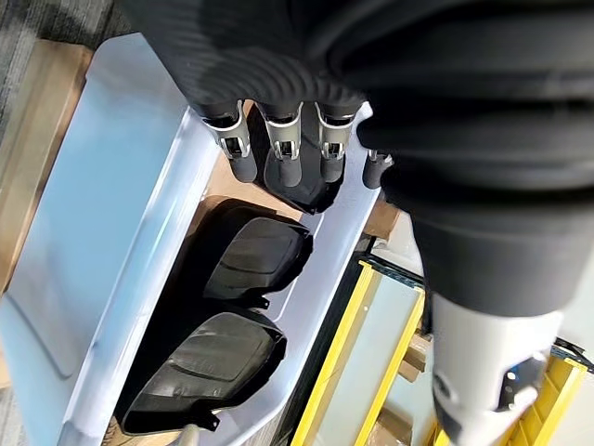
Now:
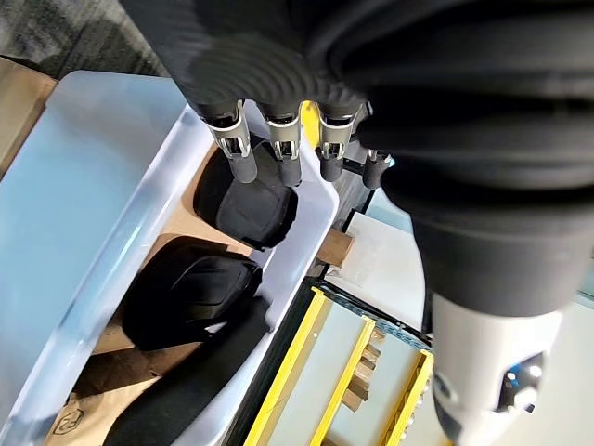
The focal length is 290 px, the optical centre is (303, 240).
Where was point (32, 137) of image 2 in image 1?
[78, 111]
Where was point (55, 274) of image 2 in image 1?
[114, 241]
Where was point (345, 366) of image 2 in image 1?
[400, 338]
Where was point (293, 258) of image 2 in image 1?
[343, 223]
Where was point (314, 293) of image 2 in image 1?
[361, 266]
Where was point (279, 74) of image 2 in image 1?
on the gripper
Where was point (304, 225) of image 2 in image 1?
[352, 190]
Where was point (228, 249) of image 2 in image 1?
[278, 213]
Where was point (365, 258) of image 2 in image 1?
hidden
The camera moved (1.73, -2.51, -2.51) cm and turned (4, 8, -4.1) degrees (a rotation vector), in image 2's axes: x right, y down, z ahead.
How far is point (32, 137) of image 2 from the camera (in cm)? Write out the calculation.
In image 1: (78, 111)
Lens distortion: small
Corrected for the turn = (78, 111) rotated by (-4, -8, 4.1) degrees = (25, 101)
Shift in y = 101 − 137 = -36 px
Pixels from centre = 101 − 240 = -139 px
Depth = (focal length × move down − pixels from centre × move ahead) ÷ shift = (290 × (-2.51) − (-139) × (-2.51)) ÷ (-36) = (-727.9 − 348.89) ÷ (-36) = -1076.79 ÷ (-36) = 29.9 cm
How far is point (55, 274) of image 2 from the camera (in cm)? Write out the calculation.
In image 1: (114, 241)
Lens distortion: small
Corrected for the turn = (114, 241) rotated by (-4, -8, 4.1) degrees = (50, 246)
Shift in y = 246 − 274 = -28 px
Pixels from centre = 246 − 240 = 6 px
Depth = (focal length × move down − pixels from centre × move ahead) ÷ shift = (290 × (-2.51) − 6 × (-2.51)) ÷ (-28) = (-727.9 − (-15.06)) ÷ (-28) = -712.84 ÷ (-28) = 25.5 cm
